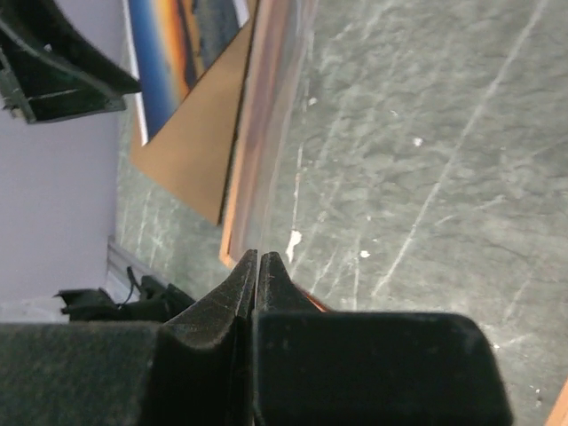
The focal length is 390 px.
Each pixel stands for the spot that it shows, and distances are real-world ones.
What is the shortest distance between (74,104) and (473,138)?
330 mm

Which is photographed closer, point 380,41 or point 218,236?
point 380,41

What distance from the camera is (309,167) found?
1.145ft

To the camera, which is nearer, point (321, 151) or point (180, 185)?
point (321, 151)

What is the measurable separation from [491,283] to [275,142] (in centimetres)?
23.0

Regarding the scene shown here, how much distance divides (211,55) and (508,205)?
0.366m

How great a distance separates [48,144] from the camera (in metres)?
0.671

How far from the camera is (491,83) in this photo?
23.2 cm

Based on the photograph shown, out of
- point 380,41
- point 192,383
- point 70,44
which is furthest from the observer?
point 70,44

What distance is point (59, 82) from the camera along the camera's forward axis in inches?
13.04

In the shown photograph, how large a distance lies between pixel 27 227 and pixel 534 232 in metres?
0.757

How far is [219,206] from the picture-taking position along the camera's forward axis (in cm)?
45.8

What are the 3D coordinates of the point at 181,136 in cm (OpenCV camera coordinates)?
(-14.1, -10.5, 52.4)

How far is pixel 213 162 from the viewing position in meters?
0.466

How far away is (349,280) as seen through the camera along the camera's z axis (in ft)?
1.046

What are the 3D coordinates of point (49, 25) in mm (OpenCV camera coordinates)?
(-211, -168, 338)

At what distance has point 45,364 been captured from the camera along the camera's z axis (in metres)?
0.031
